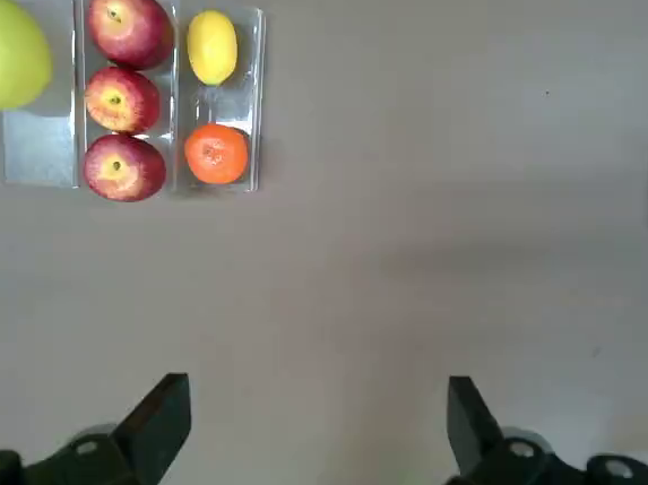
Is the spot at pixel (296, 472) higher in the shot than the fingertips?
no
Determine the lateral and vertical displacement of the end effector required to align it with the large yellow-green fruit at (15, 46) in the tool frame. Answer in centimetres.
29 to the left and 19 up
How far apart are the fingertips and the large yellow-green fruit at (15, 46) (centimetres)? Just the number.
43
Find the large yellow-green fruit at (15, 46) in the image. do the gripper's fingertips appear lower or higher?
lower
